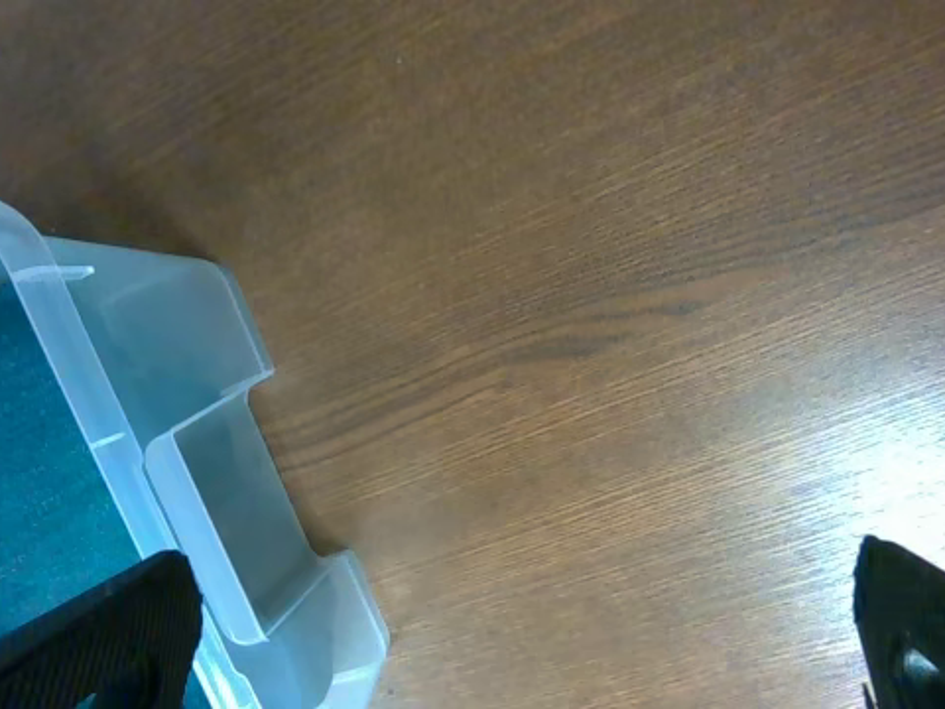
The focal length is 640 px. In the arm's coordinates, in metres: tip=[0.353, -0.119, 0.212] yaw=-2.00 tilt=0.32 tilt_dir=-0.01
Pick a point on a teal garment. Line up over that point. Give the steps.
Teal garment: pixel (0, 528)
Spot straight below the gripper: (563, 362)
Gap right in the picture ≈ -0.223 m
Gap up in the picture ≈ -0.060 m
Picture right, in the arm's axes = (cos(yaw), sin(yaw)) = (cos(-2.00), sin(-2.00)) = (-0.416, -0.909)
Picture up, in the arm's axes = (-sin(yaw), cos(yaw)) = (0.909, -0.416)
Move = gap right × picture right + gap up × picture up = -0.223 × (-0.416, -0.909) + (-0.060) × (0.909, -0.416) = (0.038, 0.228) m
Goal = tip + move = (0.353, -0.119) + (0.038, 0.228) = (0.391, 0.109) m
Length of the move = √(0.038² + 0.228²) = 0.231 m
Lined up to begin with (within 0.02 m)? 0.231 ≥ 0.02, so no
